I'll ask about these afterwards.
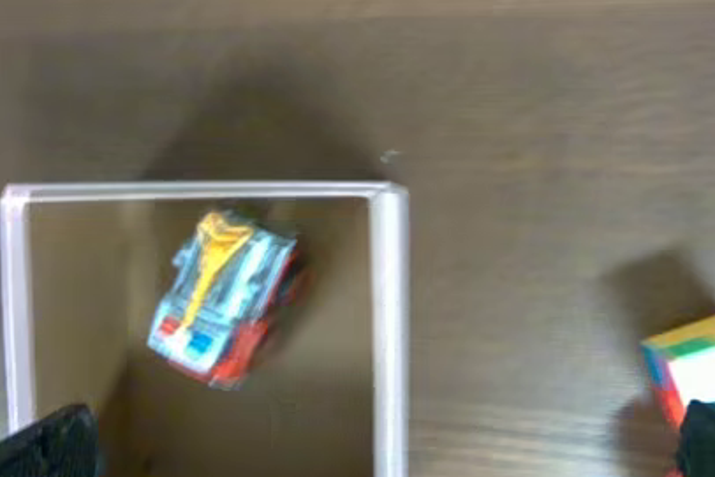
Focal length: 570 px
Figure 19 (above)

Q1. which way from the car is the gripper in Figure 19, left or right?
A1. Right.

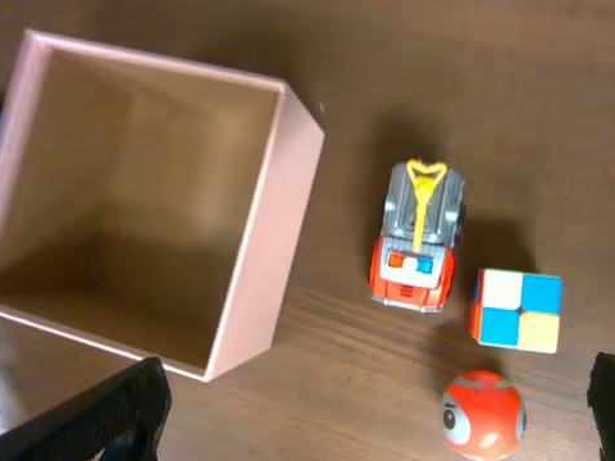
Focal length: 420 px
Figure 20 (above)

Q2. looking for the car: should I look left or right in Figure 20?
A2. Right.

